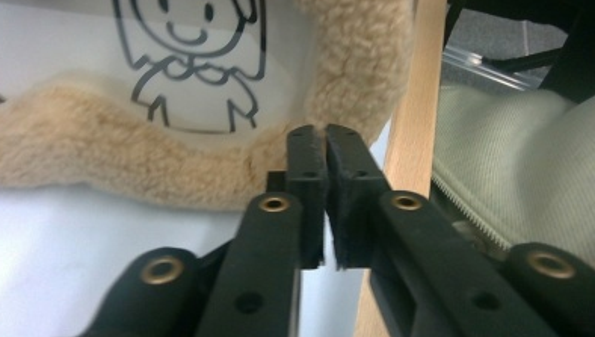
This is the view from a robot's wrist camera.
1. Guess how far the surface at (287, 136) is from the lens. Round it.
10 cm.
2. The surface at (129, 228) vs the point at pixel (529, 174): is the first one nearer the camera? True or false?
True.
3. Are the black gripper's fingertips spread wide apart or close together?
The gripper's fingertips are close together.
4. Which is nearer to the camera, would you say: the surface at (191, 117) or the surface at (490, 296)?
The surface at (490, 296).
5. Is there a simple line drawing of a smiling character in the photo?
Yes, there is.
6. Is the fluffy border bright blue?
No, the fluffy border is tan.
